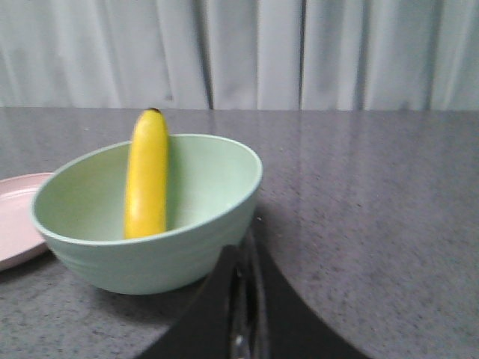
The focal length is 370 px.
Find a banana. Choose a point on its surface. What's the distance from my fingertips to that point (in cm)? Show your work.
Where the fingertips would meet: pixel (246, 271), depth ≈ 11.7 cm
Banana: pixel (147, 176), depth ≈ 36.7 cm
Forward = object depth − fingertip depth = 36.7 − 11.7 = 25.0 cm
Right of the fingertips ≈ -9.3 cm
Down from the fingertips ≈ -2.7 cm
Distance = √(forward² + right² + down²) = √(25.0² + (-9.3)² + (-2.7)²) = 26.8 cm
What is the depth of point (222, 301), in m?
0.080
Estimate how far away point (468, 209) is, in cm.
40.9
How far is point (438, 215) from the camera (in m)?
0.404
